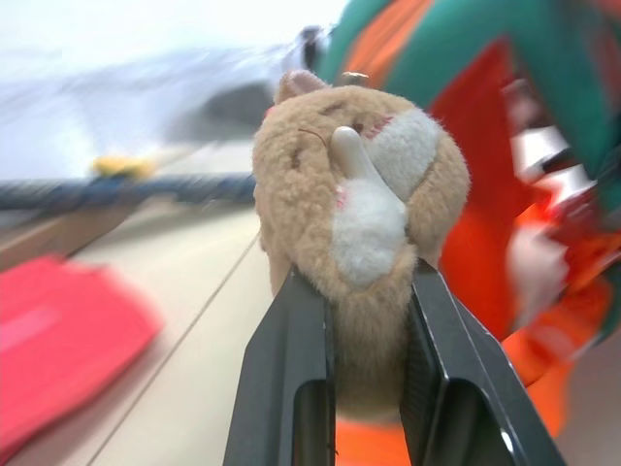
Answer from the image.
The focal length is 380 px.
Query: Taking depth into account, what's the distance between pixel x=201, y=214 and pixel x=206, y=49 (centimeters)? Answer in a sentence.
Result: The vector from pixel x=201, y=214 to pixel x=206, y=49 has a length of 47 cm.
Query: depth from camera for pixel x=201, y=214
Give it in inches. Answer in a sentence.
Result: Pixel x=201, y=214 sits 18 in from the camera.
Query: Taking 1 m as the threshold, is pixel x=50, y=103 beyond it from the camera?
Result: No
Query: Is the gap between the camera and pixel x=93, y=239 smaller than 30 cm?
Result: No
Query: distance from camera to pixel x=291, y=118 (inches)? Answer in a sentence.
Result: Looking through the camera, pixel x=291, y=118 is about 3 in away.
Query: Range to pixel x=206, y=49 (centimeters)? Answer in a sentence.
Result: The depth of pixel x=206, y=49 is 77 cm.
